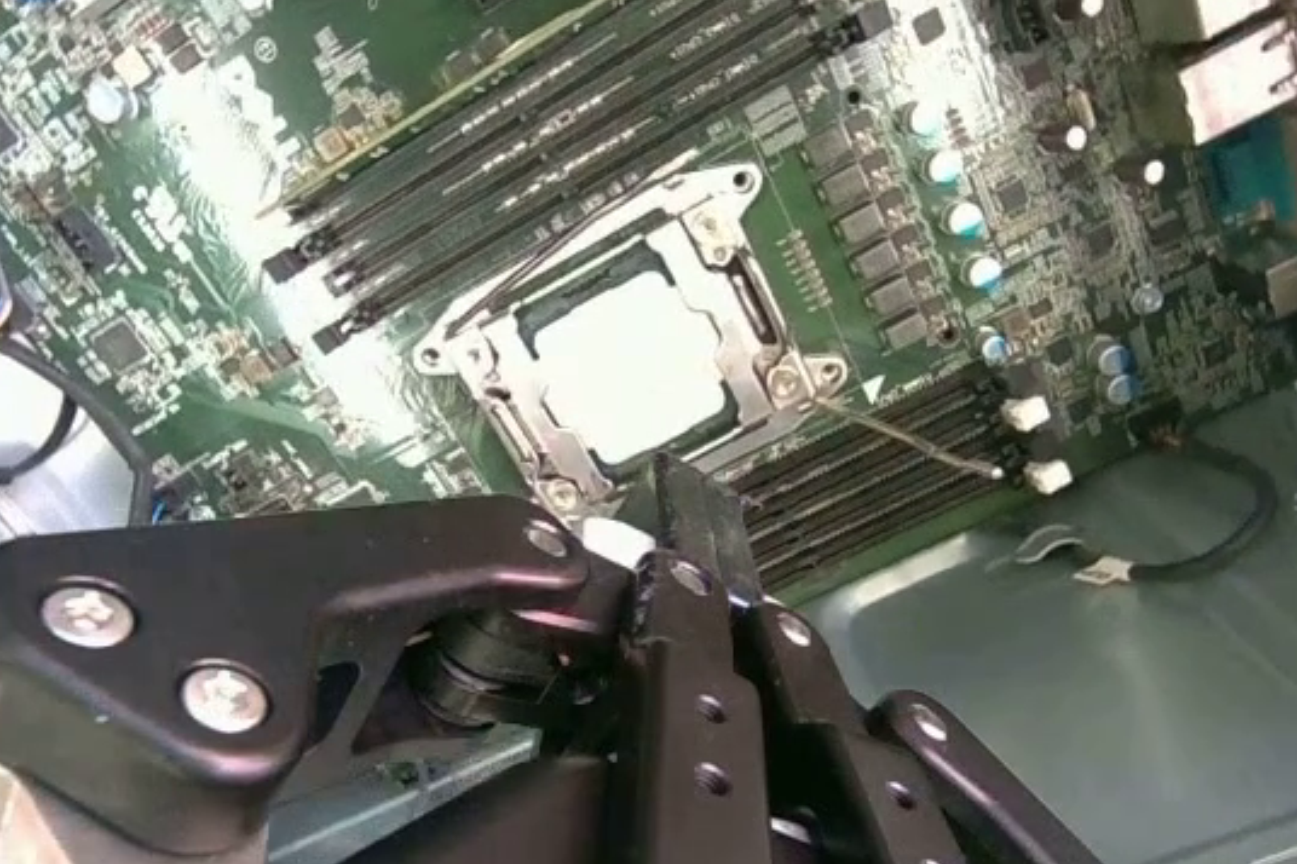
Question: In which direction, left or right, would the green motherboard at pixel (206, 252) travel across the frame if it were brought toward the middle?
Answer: Right

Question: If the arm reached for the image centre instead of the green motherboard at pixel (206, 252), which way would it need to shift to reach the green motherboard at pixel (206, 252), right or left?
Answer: Left

